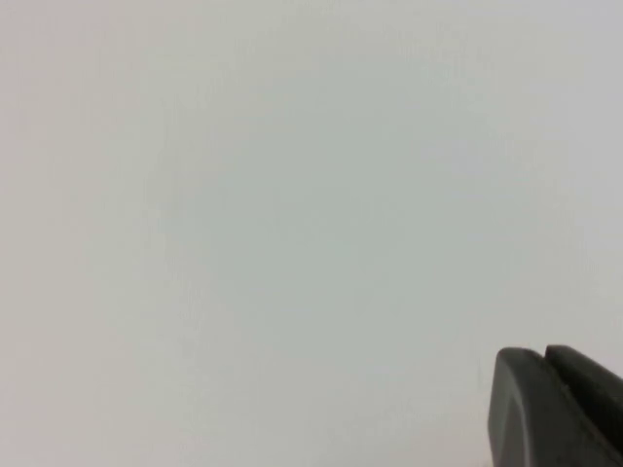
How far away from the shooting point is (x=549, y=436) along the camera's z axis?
0.080 meters

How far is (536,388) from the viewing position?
0.093 meters

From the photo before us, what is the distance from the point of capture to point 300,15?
420 mm

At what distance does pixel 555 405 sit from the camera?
0.288 feet

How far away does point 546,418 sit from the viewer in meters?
0.084
